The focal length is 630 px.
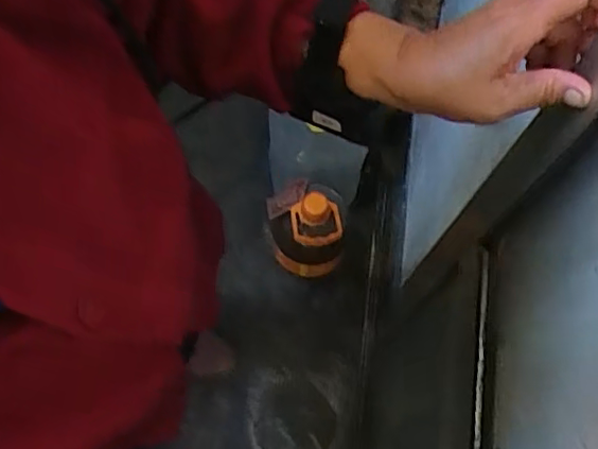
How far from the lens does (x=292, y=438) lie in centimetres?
125.8

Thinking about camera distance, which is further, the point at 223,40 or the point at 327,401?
the point at 327,401

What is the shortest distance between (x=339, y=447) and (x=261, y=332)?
0.902ft

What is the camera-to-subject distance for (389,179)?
1.447m

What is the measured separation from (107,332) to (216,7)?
20.2cm

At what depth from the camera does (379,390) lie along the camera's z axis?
1240 mm

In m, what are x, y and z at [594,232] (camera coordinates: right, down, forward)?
(0.184, 0.005, 0.391)

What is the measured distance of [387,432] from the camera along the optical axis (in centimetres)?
121.7

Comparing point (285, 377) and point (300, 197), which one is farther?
point (285, 377)

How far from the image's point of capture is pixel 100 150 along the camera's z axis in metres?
0.304

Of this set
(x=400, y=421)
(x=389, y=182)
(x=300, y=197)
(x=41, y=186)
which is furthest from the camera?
(x=389, y=182)

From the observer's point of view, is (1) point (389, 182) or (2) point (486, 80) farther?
(1) point (389, 182)

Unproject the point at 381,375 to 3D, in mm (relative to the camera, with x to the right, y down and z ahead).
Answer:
(163, 298, 1244)

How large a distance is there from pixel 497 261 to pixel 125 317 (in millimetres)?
342

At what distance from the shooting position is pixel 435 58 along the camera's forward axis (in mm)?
383

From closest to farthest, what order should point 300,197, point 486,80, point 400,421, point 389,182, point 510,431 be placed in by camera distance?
point 486,80 → point 510,431 → point 300,197 → point 400,421 → point 389,182

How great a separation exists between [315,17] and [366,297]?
0.942 m

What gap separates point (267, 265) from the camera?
132.8cm

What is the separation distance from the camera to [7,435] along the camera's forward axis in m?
0.268

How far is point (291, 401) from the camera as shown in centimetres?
127.0

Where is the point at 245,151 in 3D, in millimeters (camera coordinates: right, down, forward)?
(-107, -147, 1272)

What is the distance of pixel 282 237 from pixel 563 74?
0.808m

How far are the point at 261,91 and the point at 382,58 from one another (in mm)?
83
